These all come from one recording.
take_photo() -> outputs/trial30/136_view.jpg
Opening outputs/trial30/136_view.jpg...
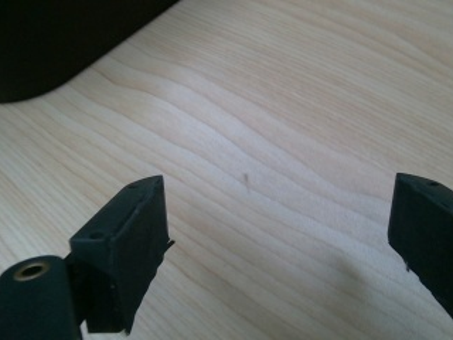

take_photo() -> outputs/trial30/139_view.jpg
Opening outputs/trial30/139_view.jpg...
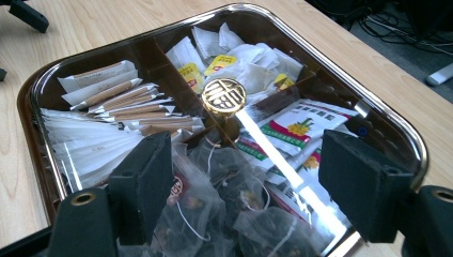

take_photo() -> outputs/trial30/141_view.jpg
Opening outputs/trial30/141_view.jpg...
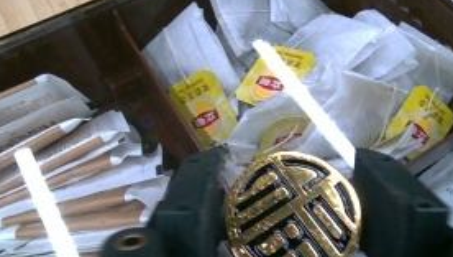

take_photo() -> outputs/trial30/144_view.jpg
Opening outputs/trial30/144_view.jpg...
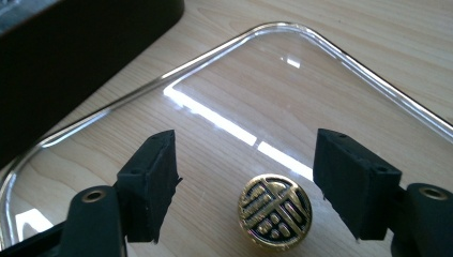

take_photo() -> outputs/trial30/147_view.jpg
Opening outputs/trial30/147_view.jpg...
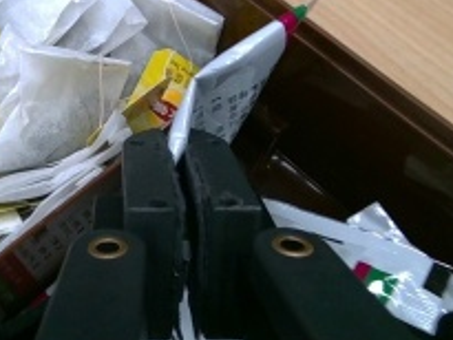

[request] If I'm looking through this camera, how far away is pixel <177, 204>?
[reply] About 8.1 cm.
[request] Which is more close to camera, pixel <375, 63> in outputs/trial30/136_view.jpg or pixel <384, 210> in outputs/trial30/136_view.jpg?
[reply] Pixel <384, 210> in outputs/trial30/136_view.jpg.
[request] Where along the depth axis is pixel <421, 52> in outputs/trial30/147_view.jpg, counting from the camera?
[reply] About 23.0 cm.
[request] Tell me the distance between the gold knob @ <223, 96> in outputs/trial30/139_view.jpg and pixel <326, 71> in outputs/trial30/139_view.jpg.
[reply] About 10.8 cm.
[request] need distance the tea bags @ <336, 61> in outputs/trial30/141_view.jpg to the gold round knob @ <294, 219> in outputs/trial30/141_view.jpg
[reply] About 8.2 cm.
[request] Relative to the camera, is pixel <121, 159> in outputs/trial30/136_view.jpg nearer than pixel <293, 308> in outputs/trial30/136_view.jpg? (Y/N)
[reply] N.
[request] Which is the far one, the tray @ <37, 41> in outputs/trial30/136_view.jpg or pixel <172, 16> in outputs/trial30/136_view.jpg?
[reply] Pixel <172, 16> in outputs/trial30/136_view.jpg.
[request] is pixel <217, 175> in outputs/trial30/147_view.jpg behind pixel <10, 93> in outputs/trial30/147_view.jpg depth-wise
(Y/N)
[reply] N.
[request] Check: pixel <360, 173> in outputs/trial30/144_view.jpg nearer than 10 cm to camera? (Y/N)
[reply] Y.
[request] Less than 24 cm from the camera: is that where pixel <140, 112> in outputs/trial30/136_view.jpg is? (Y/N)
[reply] Y.
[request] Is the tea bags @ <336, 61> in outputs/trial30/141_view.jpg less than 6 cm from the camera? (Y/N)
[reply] N.
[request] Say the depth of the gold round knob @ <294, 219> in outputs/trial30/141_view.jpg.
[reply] About 8.5 cm.
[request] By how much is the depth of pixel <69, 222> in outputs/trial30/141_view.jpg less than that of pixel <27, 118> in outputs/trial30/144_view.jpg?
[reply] 2.0 cm.
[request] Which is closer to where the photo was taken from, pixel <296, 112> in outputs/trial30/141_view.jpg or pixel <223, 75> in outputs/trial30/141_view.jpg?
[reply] Pixel <296, 112> in outputs/trial30/141_view.jpg.
